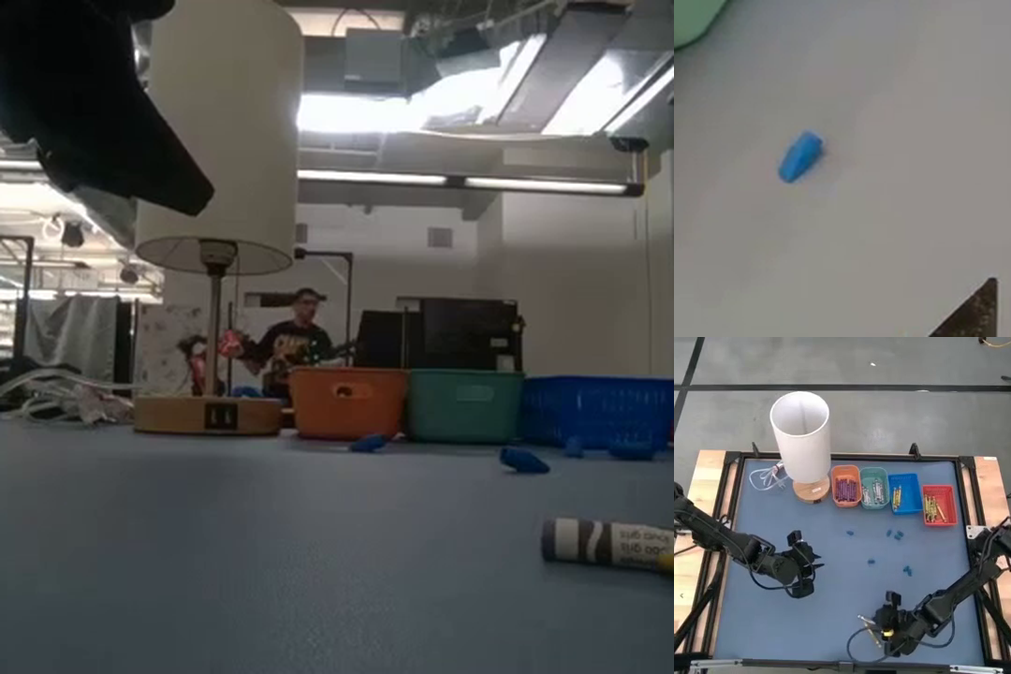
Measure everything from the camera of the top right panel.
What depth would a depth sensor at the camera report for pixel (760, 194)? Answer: 28.4cm
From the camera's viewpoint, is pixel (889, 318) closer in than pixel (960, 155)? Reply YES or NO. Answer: YES
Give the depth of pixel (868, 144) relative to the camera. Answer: 28.7cm
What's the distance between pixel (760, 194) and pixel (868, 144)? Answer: 5.5cm
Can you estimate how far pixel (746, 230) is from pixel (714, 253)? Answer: 1.6cm
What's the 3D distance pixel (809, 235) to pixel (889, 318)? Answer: 5.5cm
